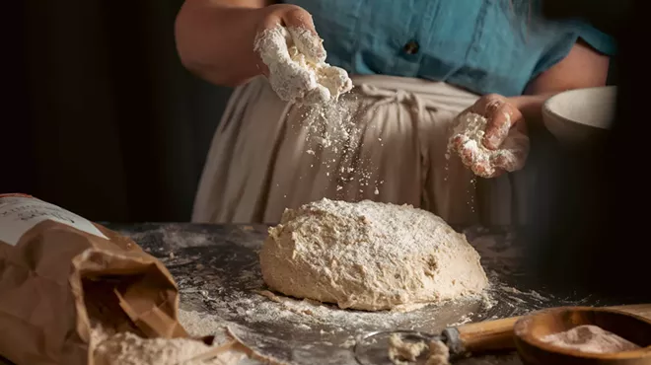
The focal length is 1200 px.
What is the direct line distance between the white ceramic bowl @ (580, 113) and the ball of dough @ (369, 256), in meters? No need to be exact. 0.4 m
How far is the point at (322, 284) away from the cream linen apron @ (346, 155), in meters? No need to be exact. 0.3 m
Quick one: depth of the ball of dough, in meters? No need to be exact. 1.4 m
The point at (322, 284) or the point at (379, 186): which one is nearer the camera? the point at (322, 284)
